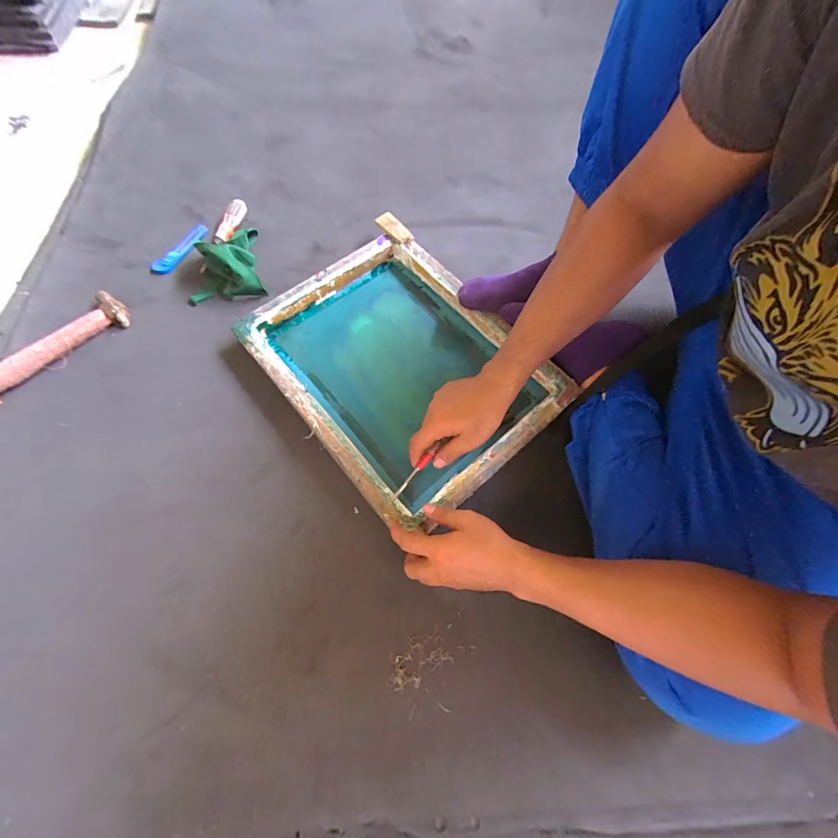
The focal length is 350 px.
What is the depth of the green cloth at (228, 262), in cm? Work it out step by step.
Endpoints: (188, 302), (267, 291)
Actual size ≈ 14.8 cm
Size in the image = sqrt((267 - 188)^2 + (302 - 291)^2) = 80 px
Distance from the camera = focal length * actual size / size in the image = 350 * 14.8 / 80 = 64.8 cm
